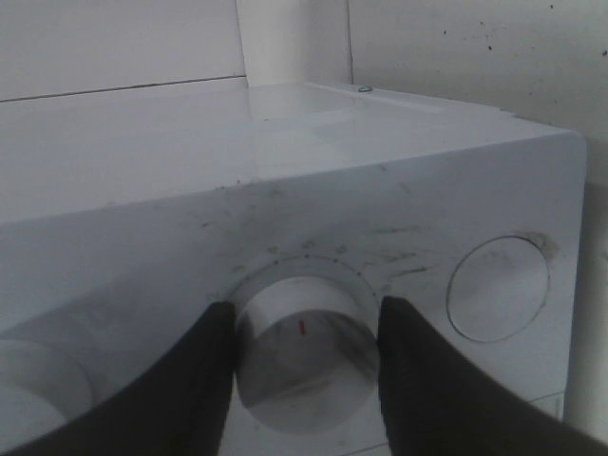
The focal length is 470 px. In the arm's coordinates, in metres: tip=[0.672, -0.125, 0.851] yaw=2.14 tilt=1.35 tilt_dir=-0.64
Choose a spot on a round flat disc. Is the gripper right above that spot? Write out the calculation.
Round flat disc: at (499, 291)
Going straight down, the gripper lands at: (304, 333)
Offset right in the picture ≈ -0.008 m (measured in the arm's xy plane; from this camera angle, the point appears right of the landing spot)
Offset up in the picture ≈ -0.010 m (measured in the arm's xy plane; from this camera angle, the point appears above the landing spot)
Picture right, in the arm's axes = (cos(yaw), sin(yaw)) = (cos(2.14), sin(2.14)) = (-0.539, 0.842)
Picture up, in the arm's axes = (-sin(yaw), cos(yaw)) = (-0.842, -0.539)
Move = offset right · picture right + offset up · picture up = -0.008 · (-0.539, 0.842) + (-0.010) · (-0.842, -0.539) = (0.013, -0.001) m
Goal = tip + move = (0.672, -0.125) + (0.013, -0.001) = (0.685, -0.126) m
Length of the move = √(0.013² + (-0.001)²) = 0.013 m
Lined up (within 0.02 m)? 0.013 < 0.02, so yes
